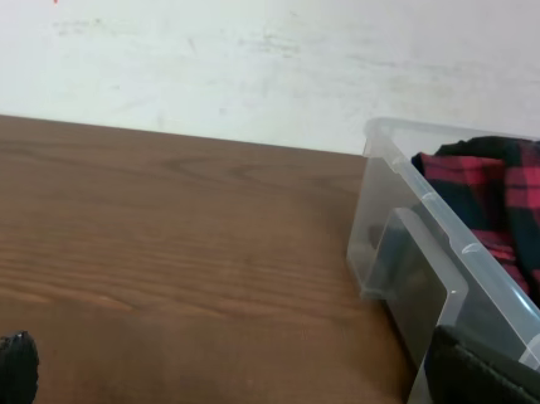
the container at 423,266 forward distance from tips along the approach axis (inches) = 6.2
the garment at 531,191 depth value (inches) = 10.3
